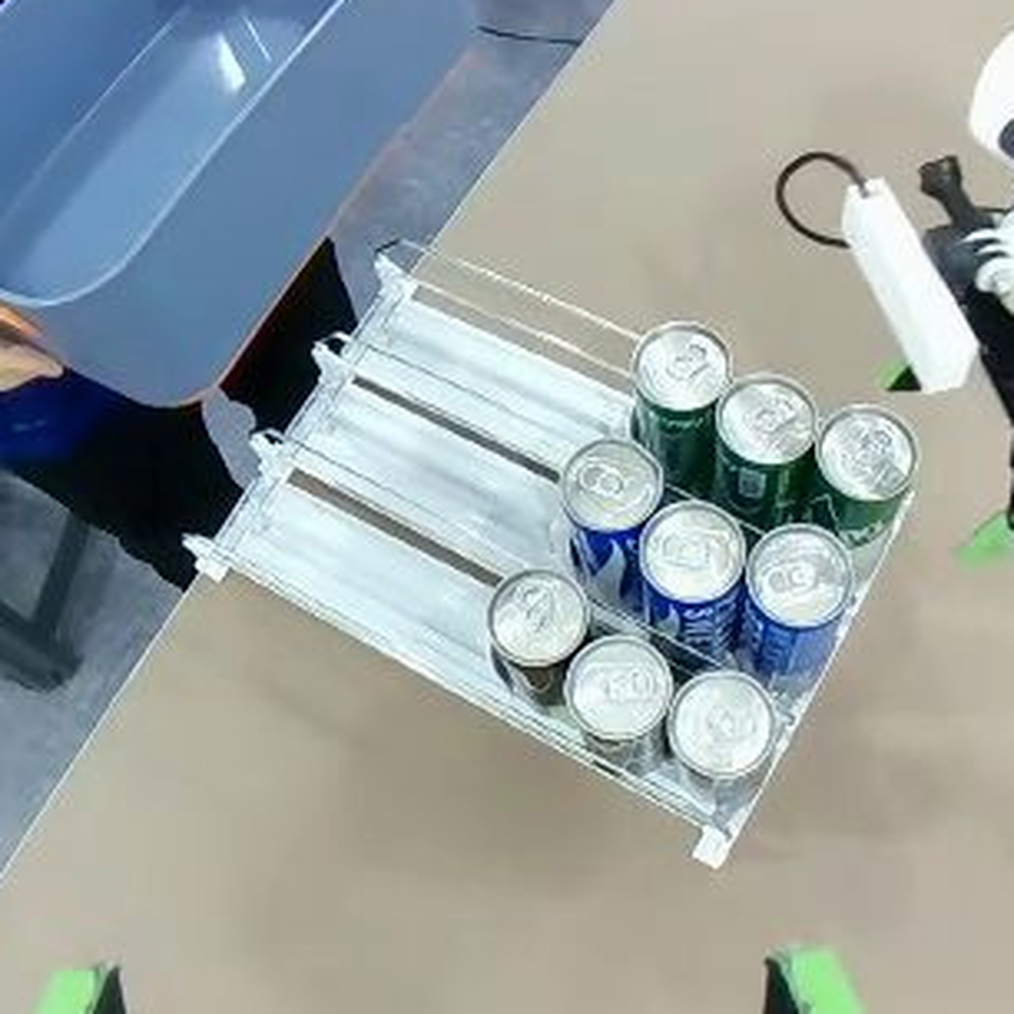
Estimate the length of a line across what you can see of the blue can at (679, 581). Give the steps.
True size ≈ 4.6 cm
Edges: (644, 581), (740, 581)
Apparent size = 740 - 644 = 96 px
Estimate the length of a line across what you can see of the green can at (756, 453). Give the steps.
True size ≈ 4.6 cm
Edges: (718, 451), (811, 456)
Apparent size = √((811 - 718)² + (456 - 451)²) = 93 px
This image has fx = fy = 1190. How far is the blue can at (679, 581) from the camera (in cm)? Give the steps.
Depth = focal length × true size / apparent size = 1190 × 4.6 / 96 = 57.0 cm
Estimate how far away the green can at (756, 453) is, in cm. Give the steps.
Depth = focal length × true size / apparent size = 1190 × 4.6 / 93 = 58.9 cm
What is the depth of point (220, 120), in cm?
59.0
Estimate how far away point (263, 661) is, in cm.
74.2
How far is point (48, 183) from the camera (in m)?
0.576
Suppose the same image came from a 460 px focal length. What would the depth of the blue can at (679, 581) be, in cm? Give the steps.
Depth = focal length × true size / apparent size = 460 × 4.6 / 96 = 22.0 cm
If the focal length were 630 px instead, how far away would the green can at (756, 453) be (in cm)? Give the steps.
Depth = focal length × true size / apparent size = 630 × 4.6 / 93 = 31.2 cm
